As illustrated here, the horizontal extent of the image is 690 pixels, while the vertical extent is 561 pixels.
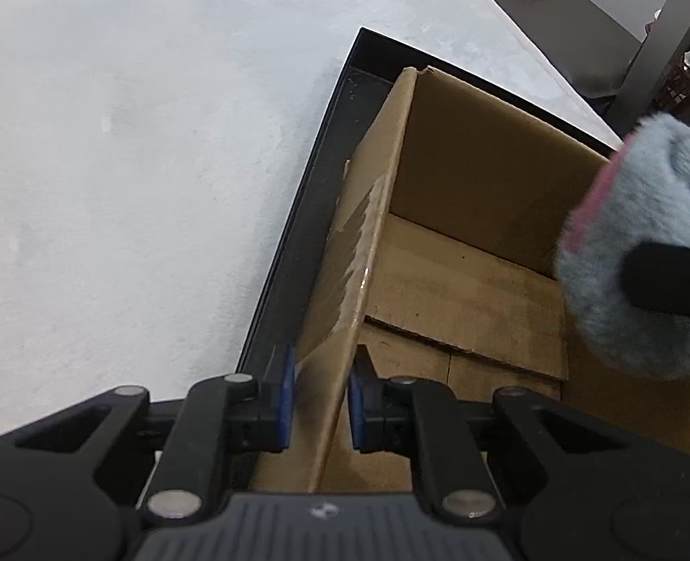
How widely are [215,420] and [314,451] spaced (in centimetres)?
3.6

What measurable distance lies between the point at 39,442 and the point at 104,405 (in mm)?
16

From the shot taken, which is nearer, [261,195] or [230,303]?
[230,303]

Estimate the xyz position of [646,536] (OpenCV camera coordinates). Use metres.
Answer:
(0.039, 0.034, 0.050)

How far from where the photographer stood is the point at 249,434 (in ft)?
0.317

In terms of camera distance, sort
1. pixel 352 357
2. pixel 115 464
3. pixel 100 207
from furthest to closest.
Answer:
pixel 100 207 → pixel 352 357 → pixel 115 464

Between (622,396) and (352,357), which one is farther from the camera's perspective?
(622,396)

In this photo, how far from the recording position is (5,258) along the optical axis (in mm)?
191

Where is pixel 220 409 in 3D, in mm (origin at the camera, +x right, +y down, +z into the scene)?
(-23, 24, 89)

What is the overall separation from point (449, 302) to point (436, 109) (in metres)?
0.092

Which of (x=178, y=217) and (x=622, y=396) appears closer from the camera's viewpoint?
(x=622, y=396)

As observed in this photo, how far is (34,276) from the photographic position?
0.193 metres

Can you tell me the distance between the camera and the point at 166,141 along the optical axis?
25.2 centimetres

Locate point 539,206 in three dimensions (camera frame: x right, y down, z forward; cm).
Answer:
(9.7, -3.5, 23.5)

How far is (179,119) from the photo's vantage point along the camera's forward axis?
10.33 inches

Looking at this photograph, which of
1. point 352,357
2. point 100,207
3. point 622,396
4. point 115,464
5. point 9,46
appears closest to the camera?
point 115,464

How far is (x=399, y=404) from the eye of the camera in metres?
0.104

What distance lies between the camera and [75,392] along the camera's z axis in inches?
7.02

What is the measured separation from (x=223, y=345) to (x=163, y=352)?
0.026m

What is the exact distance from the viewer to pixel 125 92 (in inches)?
10.19

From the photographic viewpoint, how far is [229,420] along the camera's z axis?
0.309 feet

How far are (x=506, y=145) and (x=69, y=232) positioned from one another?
0.675ft

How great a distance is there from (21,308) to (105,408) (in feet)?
0.444
